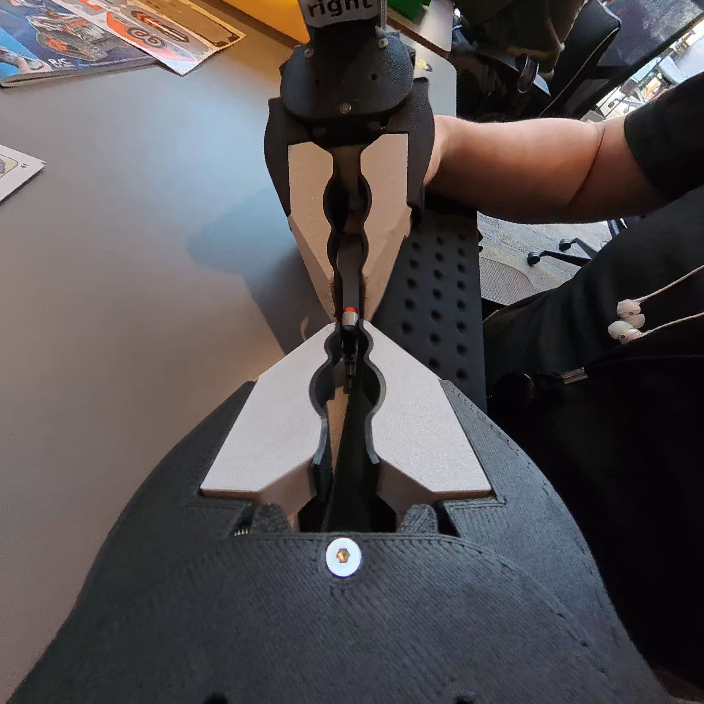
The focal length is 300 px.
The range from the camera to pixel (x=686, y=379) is 17.3cm.
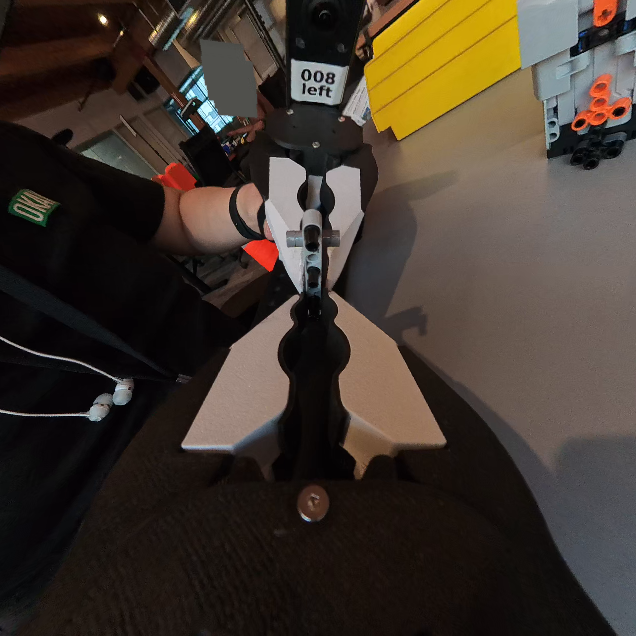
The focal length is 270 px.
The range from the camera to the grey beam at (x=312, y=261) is 13.2cm.
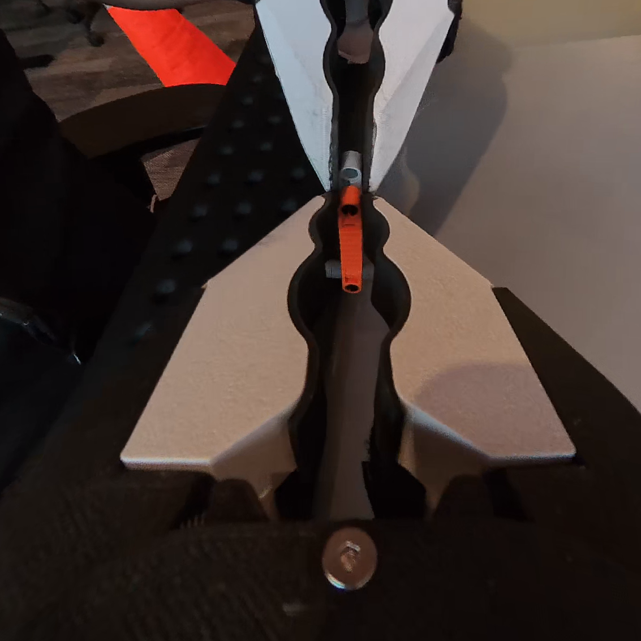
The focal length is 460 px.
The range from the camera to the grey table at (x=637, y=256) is 16.8cm.
